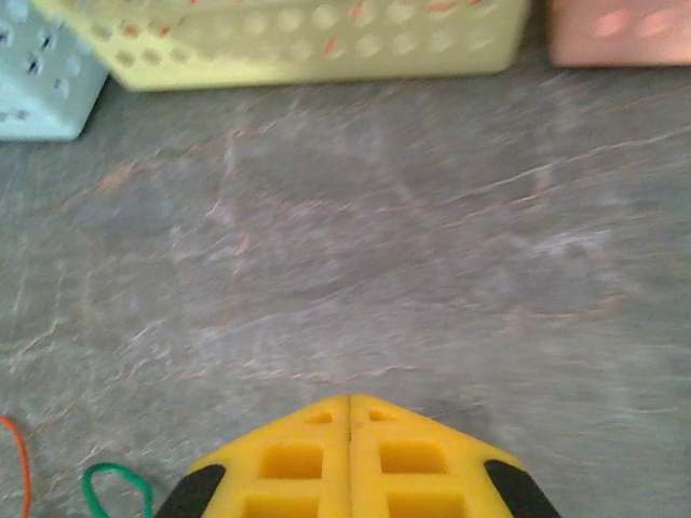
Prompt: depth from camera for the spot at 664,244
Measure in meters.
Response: About 0.143 m from the camera.

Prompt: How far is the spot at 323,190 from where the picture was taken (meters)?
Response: 0.179 m or so.

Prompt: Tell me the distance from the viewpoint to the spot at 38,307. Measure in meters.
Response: Depth: 0.185 m.

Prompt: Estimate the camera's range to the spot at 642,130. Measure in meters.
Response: 0.161 m.

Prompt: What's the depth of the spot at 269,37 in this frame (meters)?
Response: The spot at 269,37 sits about 0.174 m away.

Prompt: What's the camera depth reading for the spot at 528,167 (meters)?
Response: The spot at 528,167 sits about 0.164 m away.

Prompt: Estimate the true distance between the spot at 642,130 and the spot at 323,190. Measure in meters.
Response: Around 0.127 m.

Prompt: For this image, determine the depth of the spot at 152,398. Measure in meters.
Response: I'd estimate 0.158 m.

